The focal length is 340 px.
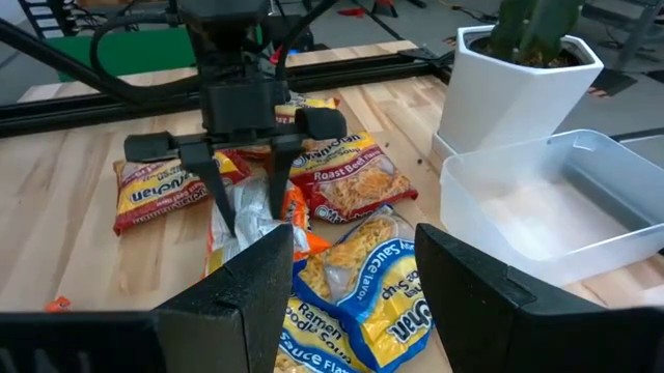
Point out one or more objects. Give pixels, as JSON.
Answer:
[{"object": "clear tub", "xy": [549, 197]}]

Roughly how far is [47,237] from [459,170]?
42.0 centimetres

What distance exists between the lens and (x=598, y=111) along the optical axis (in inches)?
90.26

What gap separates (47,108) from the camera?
51.5 centimetres

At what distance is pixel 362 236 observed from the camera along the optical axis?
26.9 centimetres

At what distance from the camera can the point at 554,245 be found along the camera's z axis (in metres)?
0.319

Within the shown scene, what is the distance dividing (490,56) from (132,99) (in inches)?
19.46

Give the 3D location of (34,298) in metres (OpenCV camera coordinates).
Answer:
(-0.254, 0.095, 0.286)

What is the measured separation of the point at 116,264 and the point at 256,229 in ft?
0.478

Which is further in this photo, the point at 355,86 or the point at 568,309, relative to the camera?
the point at 355,86

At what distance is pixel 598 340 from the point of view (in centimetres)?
4.3

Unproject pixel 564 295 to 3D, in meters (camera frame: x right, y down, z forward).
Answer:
(0.043, 0.020, 0.061)

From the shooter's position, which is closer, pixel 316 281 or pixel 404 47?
pixel 316 281

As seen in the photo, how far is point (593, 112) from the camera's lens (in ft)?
7.483

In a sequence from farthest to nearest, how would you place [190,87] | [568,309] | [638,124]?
1. [638,124]
2. [190,87]
3. [568,309]

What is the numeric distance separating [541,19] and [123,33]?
5.080 feet

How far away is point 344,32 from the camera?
3.455 m

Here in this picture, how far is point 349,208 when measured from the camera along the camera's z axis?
0.342 metres
